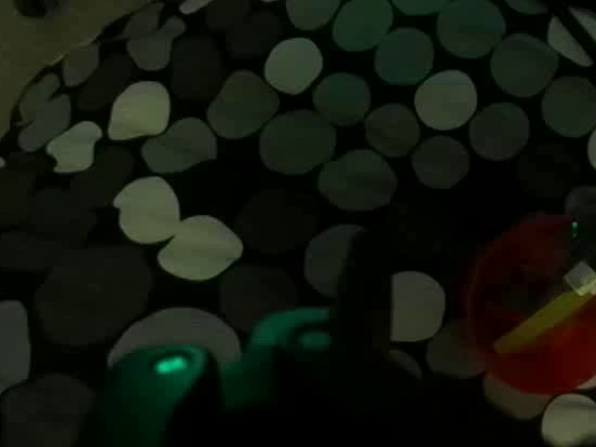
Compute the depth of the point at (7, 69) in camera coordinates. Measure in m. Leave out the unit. 1.391
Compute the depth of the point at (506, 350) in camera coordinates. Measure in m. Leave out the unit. 0.520
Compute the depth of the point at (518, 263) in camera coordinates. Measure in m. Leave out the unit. 0.510
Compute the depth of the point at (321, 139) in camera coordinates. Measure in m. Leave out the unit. 0.549
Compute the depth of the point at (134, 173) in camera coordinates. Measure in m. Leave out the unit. 0.602
